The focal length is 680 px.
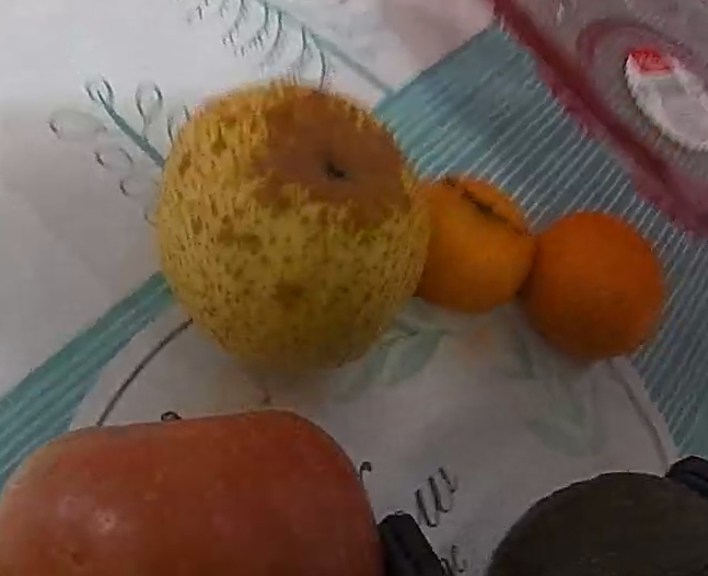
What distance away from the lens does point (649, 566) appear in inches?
4.25

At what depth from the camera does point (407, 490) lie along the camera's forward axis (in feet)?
0.591

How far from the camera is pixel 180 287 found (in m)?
0.153

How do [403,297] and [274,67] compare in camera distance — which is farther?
[274,67]

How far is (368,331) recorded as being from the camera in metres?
0.154

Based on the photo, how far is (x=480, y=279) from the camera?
18.2cm

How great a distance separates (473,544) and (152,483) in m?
0.121

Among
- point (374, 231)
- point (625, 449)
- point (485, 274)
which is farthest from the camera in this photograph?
point (625, 449)

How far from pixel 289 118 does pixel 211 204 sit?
0.089 feet

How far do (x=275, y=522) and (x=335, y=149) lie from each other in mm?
90

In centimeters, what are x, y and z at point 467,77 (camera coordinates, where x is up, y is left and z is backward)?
(8.1, -4.7, -25.1)

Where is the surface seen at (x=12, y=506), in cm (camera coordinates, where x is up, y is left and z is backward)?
(-3.3, 5.0, -8.7)

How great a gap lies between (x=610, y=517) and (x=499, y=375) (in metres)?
0.088

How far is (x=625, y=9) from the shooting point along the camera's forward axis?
11.50 inches

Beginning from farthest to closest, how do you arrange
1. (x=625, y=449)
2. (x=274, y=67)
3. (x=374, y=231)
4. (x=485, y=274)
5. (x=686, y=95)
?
(x=686, y=95) > (x=274, y=67) > (x=625, y=449) > (x=485, y=274) > (x=374, y=231)

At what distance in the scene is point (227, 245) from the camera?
140 mm

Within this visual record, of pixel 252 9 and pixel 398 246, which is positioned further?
pixel 252 9

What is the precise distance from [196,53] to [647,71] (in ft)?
0.648

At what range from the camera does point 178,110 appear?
0.214 metres

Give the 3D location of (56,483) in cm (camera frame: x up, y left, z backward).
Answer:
(-2.8, 4.2, -8.6)

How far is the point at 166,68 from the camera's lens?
0.221 m

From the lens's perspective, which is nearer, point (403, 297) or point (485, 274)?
point (403, 297)
